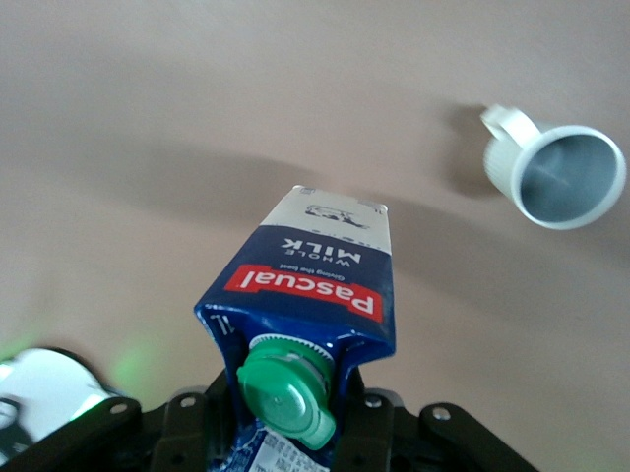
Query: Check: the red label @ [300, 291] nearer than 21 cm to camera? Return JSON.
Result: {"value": true}
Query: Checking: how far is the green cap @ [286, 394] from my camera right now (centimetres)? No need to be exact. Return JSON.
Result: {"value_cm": 11}
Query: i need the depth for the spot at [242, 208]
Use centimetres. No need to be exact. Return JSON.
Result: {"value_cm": 46}
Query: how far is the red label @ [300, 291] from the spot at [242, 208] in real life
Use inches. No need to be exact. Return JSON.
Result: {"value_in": 14}
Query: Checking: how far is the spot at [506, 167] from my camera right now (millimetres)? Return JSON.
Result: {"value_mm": 336}
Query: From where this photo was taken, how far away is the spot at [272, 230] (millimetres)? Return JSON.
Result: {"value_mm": 163}
